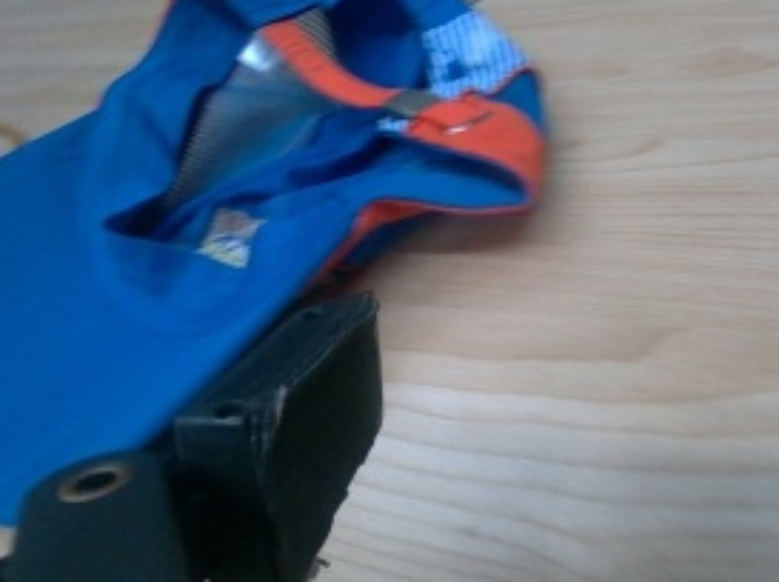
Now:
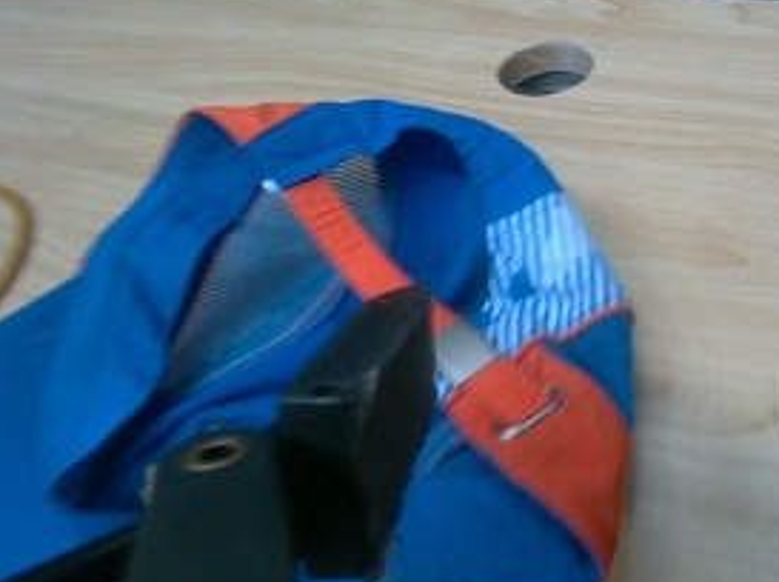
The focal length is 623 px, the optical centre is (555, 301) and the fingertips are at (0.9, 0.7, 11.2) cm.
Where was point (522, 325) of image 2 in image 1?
[459, 89]
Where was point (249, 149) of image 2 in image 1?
out of view
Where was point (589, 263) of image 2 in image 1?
[504, 45]
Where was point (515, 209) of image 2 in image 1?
[445, 22]
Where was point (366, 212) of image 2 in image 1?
[329, 54]
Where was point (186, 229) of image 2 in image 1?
[182, 82]
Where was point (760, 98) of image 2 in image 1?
out of view
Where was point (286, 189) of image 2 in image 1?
[262, 26]
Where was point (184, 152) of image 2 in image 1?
[175, 26]
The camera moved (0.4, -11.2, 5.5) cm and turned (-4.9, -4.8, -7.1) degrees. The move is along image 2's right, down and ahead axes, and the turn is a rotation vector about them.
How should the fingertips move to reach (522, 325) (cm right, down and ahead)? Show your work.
In image 1: (459, 89)
Lens distortion: small
Corrected for the turn = (459, 89) rotated by (4.9, 4.8, 7.1) degrees = (540, 22)
Shift in y = 22 - 325 = -303 px
Pixels from centre = 22 - 301 = -279 px
Depth = (focal length · move down - pixels from centre · move ahead) / shift = (623 · (-11.2) - (-279) · 5.5) / (-303) = (-6977.6 - (-1534.5)) / (-303) = -5443.1 / (-303) = 18.0 cm
Right of the camera = (x - centre x) · depth / focal length = (522 - 555) · 18.0 / 623 = -1.0 cm
Down from the camera = (y - centre y) · depth / focal length = (325 - 301) · 18.0 / 623 = 0.7 cm
Offset = (right, down, depth) - fingertips = (-1.0, 0.7, 18.0) - (0.9, 0.7, 11.2) = (-1.9, 0.0, 6.8) cm
Would the fingertips close on that exact spot? no
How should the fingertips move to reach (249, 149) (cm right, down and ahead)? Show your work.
In image 1: out of view, so can't triangulate
Depth by eye ≈ 21.2 cm
Right of the camera = (x - centre x) · depth / focal length = (249 - 555) · 21.2 / 623 = -10.4 cm
Down from the camera = (y - centre y) · depth / focal length = (149 - 301) · 21.2 / 623 = -5.2 cm
Offset = (right, down, depth) - fingertips = (-10.4, -5.2, 21.2) - (0.9, 0.7, 11.2) = (-11.3, -5.9, 10.0) cm
Would the fingertips close on that exact spot? no
